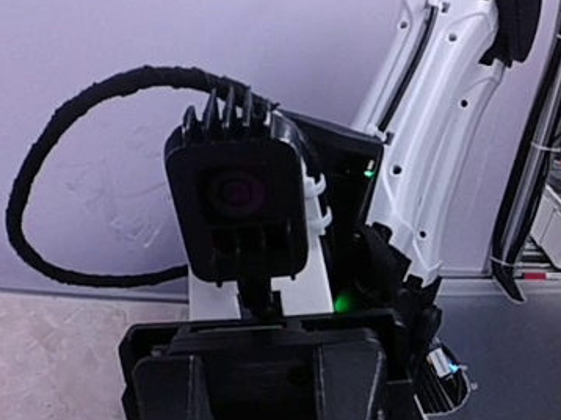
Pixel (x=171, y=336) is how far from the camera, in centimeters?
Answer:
Depth: 18.7 centimeters.
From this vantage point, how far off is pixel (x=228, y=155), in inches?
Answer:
Its depth is about 5.4 inches.
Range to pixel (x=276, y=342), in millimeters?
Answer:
It's 169 millimeters away.
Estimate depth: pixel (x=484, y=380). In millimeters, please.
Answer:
Around 554 millimeters.
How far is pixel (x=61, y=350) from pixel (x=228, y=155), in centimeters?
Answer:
About 47.2 centimeters, straight-line.
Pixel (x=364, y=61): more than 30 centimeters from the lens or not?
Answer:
Yes
